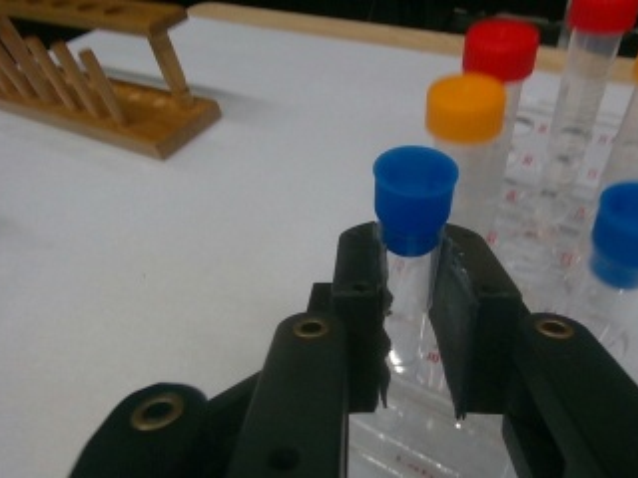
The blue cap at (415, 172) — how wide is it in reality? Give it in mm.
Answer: 13mm
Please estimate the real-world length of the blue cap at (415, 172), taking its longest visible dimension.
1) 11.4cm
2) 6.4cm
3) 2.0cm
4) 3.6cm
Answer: 3)
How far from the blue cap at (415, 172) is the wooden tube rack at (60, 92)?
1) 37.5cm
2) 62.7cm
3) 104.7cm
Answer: 1)
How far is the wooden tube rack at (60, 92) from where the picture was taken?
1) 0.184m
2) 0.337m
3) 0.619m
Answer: 2)
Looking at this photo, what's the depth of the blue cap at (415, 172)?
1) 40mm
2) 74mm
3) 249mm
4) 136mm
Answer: 2)
